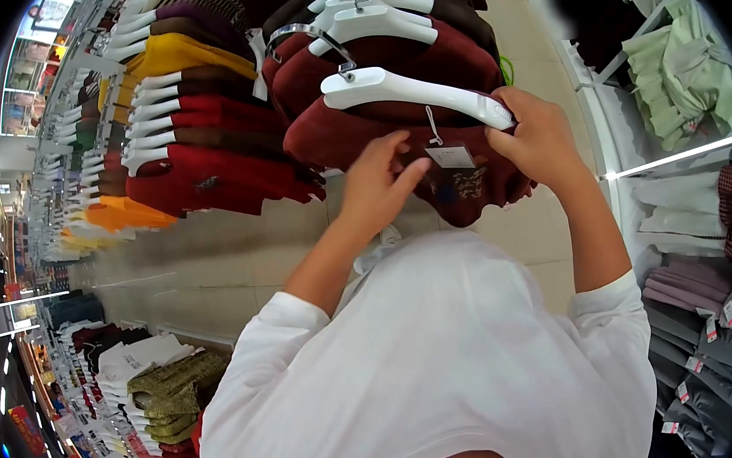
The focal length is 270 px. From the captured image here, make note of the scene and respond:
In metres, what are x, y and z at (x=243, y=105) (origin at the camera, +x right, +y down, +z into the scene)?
(-0.279, -0.289, 0.525)

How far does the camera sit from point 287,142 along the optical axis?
1.297 feet

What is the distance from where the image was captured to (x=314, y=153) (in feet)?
1.375

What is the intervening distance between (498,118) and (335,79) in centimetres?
17.2

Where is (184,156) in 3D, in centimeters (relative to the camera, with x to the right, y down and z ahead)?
(-37.8, -15.9, 45.3)

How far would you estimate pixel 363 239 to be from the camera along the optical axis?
0.334 meters

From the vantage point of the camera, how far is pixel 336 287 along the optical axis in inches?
13.85

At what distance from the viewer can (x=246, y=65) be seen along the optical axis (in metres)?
0.550

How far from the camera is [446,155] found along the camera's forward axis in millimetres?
397

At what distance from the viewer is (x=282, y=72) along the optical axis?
39.0cm

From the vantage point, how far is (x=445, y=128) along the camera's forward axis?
12.72 inches

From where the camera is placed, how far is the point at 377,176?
30.8cm

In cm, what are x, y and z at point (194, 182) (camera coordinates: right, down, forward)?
(-47.6, -13.8, 63.2)

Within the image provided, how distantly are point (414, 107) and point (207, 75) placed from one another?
1.757 ft
